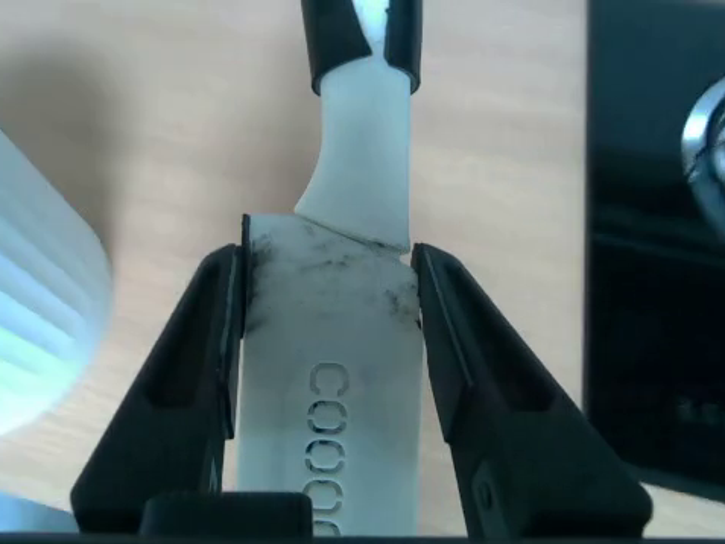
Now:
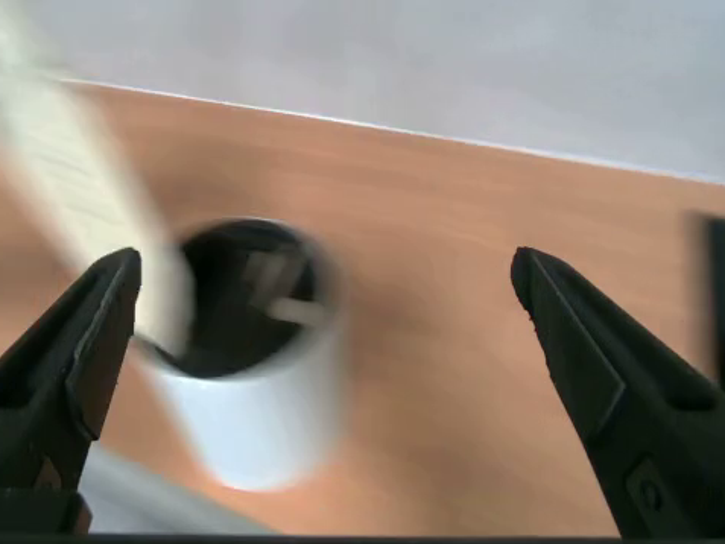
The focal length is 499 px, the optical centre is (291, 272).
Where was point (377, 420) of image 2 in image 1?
[157, 310]
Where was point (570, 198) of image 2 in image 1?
out of view
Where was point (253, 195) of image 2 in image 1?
out of view
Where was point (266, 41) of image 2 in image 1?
out of view
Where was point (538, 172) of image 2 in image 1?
out of view
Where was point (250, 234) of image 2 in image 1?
out of view
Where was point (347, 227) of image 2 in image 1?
[124, 35]
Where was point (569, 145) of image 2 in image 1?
out of view
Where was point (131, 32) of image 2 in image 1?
out of view
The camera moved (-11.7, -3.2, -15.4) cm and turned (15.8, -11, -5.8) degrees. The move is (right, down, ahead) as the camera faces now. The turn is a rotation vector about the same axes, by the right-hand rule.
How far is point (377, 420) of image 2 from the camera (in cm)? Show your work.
Match in image 1: (157, 310)
Lens distortion: small
Without the rotation = (157, 310) rotated by (-15.8, 11, 5.8) degrees = (241, 442)
Disparity in x = 241 - 377 = -136 px
Pixels from centre = 241 - 291 = -50 px
Depth = (focal length · move right - pixels from centre · move ahead) / disparity = (499 · (-11.7) - (-50) · (-15.4)) / (-136) = (-5838.3 - 770) / (-136) = -6608.3 / (-136) = 48.6 cm
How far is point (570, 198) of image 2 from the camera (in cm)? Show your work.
Match in image 1: out of view, so can't triangulate
Depth by eye ≈ 64.9 cm
